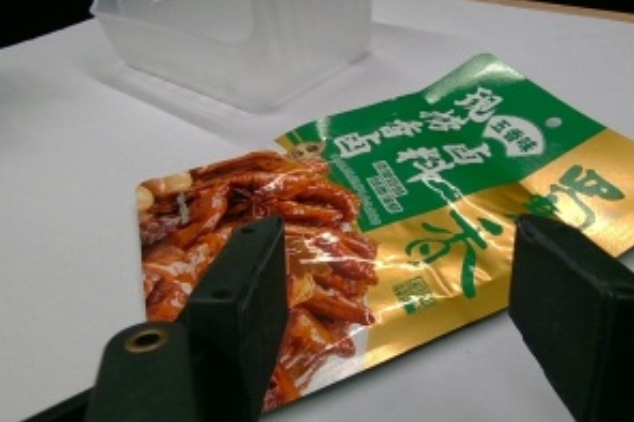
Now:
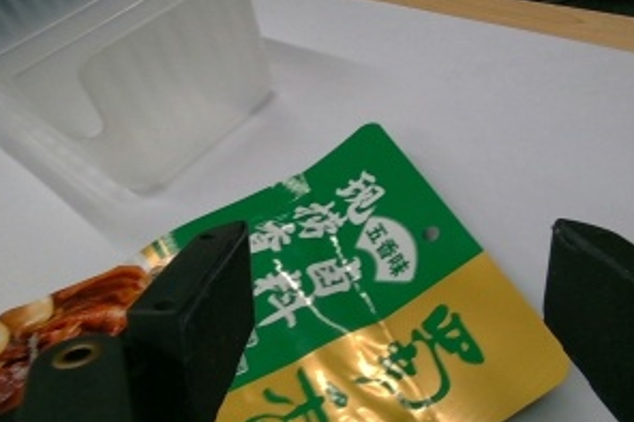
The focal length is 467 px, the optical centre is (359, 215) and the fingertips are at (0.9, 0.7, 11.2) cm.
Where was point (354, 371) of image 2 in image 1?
[502, 213]
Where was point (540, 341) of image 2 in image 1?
out of view
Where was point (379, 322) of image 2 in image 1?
[517, 181]
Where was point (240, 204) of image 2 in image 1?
[365, 110]
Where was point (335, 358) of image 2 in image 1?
[482, 204]
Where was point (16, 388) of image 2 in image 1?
[169, 231]
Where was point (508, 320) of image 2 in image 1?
out of view
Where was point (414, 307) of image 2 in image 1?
[549, 169]
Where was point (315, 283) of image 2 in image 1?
[453, 156]
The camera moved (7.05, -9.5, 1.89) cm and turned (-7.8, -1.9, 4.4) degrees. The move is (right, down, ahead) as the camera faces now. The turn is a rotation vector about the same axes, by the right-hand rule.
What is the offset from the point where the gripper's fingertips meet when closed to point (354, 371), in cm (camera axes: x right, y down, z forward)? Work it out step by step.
Same point in image 1: (502, 213)
Lens distortion: small
With the camera's turn undone = (502, 213) rotated by (7.8, 1.9, -4.4) degrees = (518, 137)
Disparity in y = 137 - 371 = -234 px
Pixels from centre = 137 - 215 = -78 px
Depth = (focal length × move down - pixels from centre × move ahead) / disparity = (467 × (-9.5) - (-78) × 1.89) / (-234) = (-4436.5 - (-147.42)) / (-234) = -4289.08 / (-234) = 18.3 cm
Right of the camera = (x - centre x) × depth / focal length = (354 - 359) × 18.3 / 467 = -0.2 cm
Down from the camera = (y - centre y) × depth / focal length = (371 - 215) × 18.3 / 467 = 6.1 cm
Offset = (right, down, depth) - fingertips = (-0.2, 6.1, 18.3) - (0.9, 0.7, 11.2) = (-1.1, 5.4, 7.1) cm
Is that point where the fingertips would close? no
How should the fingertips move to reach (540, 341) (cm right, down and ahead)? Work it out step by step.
Same point in image 1: out of view, so can't triangulate
Depth by eye ≈ 16.5 cm
Right of the camera = (x - centre x) × depth / focal length = (540 - 359) × 16.5 / 467 = 6.4 cm
Down from the camera = (y - centre y) × depth / focal length = (341 - 215) × 16.5 / 467 = 4.5 cm
Offset = (right, down, depth) - fingertips = (6.4, 4.5, 16.5) - (0.9, 0.7, 11.2) = (5.5, 3.8, 5.3) cm
Is that point where the fingertips would close? no
